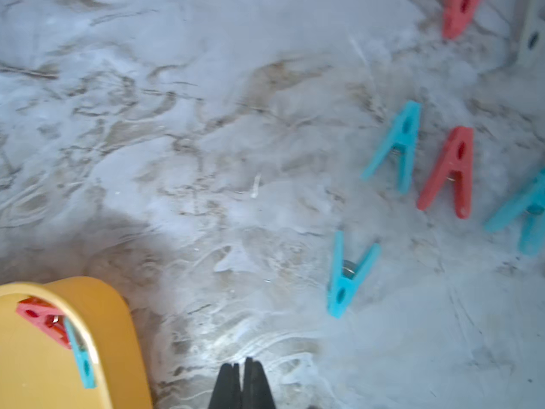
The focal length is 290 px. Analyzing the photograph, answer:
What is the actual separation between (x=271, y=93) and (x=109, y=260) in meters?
0.17

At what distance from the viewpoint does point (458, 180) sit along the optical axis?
0.21m

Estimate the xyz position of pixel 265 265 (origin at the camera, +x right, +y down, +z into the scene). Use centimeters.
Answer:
(-0.6, 4.3, 21.6)

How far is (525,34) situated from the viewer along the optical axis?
0.654 ft

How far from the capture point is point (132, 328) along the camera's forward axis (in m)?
0.20

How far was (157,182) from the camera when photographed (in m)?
0.22

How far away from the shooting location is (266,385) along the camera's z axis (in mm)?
81

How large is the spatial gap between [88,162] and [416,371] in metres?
0.29

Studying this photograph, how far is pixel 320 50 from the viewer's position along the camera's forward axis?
0.21 meters

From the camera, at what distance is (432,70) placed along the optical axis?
0.697ft

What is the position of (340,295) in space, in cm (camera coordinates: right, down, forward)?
(4.7, 5.9, 20.7)

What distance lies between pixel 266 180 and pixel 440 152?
4.75 inches

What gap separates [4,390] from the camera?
216mm

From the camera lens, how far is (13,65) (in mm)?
218

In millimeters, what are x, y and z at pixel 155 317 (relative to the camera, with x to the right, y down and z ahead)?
(-94, 84, 218)

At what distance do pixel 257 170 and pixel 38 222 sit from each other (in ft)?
0.61

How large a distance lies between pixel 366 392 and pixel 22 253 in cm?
29.1

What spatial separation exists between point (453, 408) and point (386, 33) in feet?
0.82
